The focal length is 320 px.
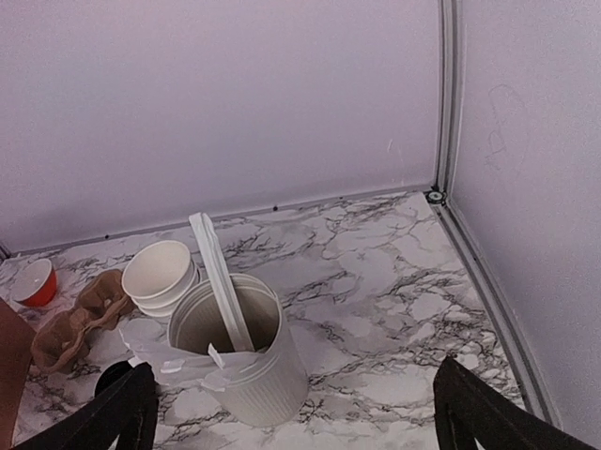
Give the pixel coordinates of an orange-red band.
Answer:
(38,281)

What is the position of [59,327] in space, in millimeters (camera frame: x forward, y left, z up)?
(424, 389, -175)

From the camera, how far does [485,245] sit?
0.486m

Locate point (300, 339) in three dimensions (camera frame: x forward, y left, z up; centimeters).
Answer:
(39.9, -0.9, -15.1)

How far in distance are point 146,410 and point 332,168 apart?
0.560 m

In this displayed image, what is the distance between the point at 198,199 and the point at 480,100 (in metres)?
0.549

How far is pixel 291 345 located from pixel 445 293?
0.248 meters

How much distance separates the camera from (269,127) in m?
0.550

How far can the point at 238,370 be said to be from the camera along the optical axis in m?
0.220

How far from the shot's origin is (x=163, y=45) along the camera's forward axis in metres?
0.446

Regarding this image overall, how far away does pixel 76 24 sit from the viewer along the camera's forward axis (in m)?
0.399

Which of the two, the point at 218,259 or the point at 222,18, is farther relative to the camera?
the point at 222,18

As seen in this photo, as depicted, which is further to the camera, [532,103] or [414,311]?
[414,311]

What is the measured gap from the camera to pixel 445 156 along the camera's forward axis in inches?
22.30

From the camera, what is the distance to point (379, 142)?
571mm

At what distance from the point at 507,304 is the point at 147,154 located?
0.675 m

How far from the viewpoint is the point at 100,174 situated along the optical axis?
0.590 metres

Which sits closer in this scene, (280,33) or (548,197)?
(548,197)
